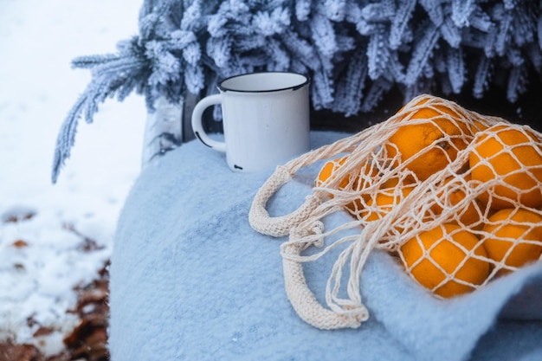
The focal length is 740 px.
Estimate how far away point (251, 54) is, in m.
0.930
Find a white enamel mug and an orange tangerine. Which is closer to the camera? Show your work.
White enamel mug: pixel (259, 119), depth ≈ 75.2 cm
Orange tangerine: pixel (445, 260), depth ≈ 53.5 cm
Compare the depths: 53.5 < 75.2
Closer: orange tangerine
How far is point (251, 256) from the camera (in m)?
0.643
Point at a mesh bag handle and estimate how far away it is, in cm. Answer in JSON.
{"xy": [299, 232], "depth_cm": 60.9}
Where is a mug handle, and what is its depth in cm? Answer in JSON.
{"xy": [200, 126], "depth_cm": 83.1}
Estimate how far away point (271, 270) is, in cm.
62.1
